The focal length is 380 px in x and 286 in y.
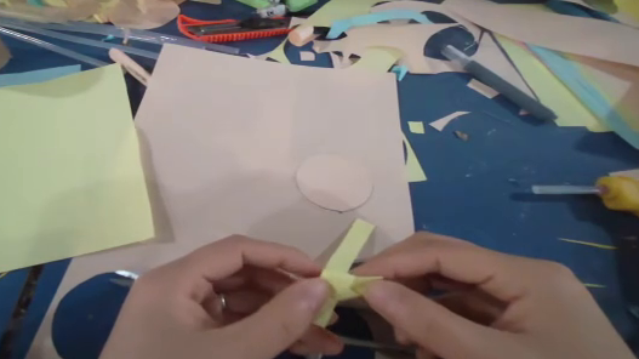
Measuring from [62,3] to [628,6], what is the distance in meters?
0.592

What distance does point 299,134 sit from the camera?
0.963 ft

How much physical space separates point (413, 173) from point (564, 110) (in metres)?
0.161

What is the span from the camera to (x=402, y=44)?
1.143 feet

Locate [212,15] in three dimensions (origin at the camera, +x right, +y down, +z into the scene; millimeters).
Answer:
(-109, -225, 351)

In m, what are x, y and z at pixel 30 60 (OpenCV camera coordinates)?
(-0.262, -0.139, 0.291)

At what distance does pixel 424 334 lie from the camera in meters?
0.169

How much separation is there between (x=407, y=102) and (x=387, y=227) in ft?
0.466

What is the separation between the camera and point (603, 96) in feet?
1.182

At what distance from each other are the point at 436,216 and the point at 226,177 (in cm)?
14.6

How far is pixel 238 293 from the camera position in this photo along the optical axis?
20.0 centimetres

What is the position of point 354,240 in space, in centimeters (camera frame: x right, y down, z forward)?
(2.0, 4.8, 26.1)

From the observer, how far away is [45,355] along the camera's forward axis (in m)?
0.212

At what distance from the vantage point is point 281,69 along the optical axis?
322 mm

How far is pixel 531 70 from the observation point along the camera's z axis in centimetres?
36.5

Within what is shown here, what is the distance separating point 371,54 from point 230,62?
0.431ft

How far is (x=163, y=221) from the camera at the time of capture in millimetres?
249
